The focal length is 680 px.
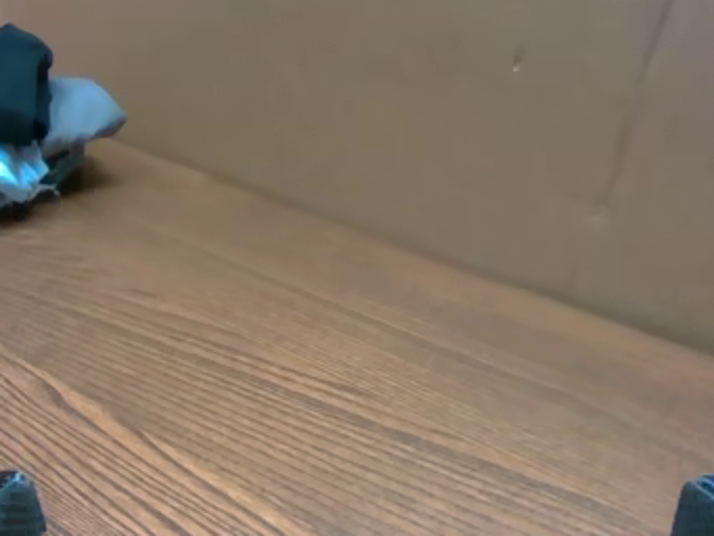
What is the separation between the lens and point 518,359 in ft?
1.728

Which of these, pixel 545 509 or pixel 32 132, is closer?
pixel 545 509

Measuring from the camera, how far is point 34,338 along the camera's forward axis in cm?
44.8

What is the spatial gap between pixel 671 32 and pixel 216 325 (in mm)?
406

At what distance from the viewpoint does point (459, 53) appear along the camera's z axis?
0.594m

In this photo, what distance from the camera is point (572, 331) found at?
0.583m

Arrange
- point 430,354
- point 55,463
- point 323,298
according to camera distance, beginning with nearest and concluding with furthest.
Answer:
point 55,463, point 430,354, point 323,298

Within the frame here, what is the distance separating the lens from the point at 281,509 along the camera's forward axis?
349mm

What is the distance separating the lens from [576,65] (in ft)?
1.810

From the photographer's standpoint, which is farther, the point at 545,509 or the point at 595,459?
the point at 595,459

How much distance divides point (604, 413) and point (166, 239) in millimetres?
396

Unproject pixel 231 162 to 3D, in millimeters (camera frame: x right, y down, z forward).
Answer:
(-144, -121, 778)

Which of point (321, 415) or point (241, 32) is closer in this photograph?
point (321, 415)

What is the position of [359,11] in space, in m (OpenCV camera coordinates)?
(0.002, -0.238, 0.626)

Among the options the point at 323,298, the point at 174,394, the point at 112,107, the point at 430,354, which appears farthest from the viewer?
the point at 112,107

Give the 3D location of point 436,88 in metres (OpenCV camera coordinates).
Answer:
(0.073, -0.163, 0.617)

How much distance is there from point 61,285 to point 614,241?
45.8 centimetres

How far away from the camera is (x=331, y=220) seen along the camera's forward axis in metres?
0.730

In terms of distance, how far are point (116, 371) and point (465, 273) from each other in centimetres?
34.9

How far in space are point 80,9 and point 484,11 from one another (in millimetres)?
517

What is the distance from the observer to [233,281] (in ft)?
1.861

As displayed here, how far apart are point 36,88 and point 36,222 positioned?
11.9cm

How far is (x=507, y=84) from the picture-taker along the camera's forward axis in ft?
1.917
